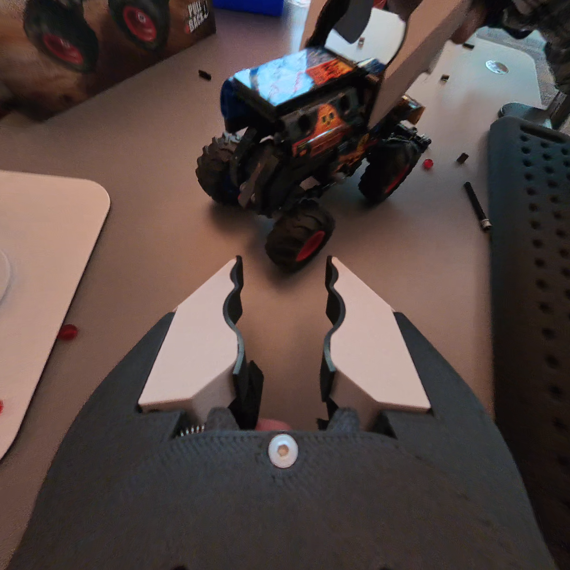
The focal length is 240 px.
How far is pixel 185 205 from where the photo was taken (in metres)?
0.221

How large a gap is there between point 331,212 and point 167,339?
0.198 m

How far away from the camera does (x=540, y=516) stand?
14.1 cm

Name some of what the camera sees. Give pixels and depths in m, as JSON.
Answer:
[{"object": "toy truck", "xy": [311, 135], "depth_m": 0.125}, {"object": "grey table", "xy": [154, 197], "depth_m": 0.221}, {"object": "black pin", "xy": [477, 206], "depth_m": 0.249}, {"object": "red stud", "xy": [427, 163], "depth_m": 0.267}, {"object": "printed box", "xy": [101, 46], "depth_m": 0.245}]

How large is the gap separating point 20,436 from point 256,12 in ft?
1.842

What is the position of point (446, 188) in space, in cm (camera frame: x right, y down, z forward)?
(17.6, -10.5, 26.1)

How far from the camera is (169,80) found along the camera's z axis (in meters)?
0.286

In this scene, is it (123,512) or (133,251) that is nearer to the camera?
(123,512)

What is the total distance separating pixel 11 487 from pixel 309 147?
253 mm

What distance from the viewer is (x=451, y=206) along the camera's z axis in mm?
252

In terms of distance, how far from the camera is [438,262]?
224mm

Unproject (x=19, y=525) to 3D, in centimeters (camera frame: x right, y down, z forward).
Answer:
(-14.5, 13.1, 13.0)

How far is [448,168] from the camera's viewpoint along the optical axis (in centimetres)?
27.4

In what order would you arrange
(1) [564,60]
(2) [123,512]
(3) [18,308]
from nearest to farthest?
1. (2) [123,512]
2. (3) [18,308]
3. (1) [564,60]

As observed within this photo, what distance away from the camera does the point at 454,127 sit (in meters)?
0.303

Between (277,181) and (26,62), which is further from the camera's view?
(26,62)

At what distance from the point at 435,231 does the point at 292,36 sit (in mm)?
355

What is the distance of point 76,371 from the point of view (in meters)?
0.161
